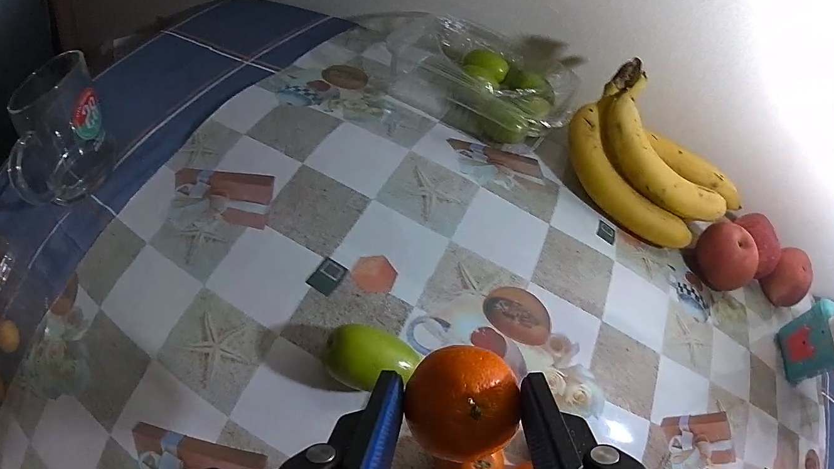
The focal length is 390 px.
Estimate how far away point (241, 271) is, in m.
0.232
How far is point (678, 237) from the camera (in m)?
0.335
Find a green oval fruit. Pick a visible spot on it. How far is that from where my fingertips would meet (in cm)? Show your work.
Where the fingertips would meet: at (456, 379), depth: about 13.1 cm
Green oval fruit: at (358, 351), depth: about 19.7 cm
Ahead = object depth - fingertip depth = 19.7 - 13.1 = 6.6 cm
Right of the fingertips: about -5.2 cm
Down from the fingertips: about 0.3 cm
Total distance = sqrt(ahead^2 + right^2 + down^2) = sqrt(6.6^2 + (-5.2)^2 + 0.3^2) = 8.4 cm
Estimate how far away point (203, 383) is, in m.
0.191
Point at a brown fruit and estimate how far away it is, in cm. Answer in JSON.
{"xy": [724, 252], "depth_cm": 32.1}
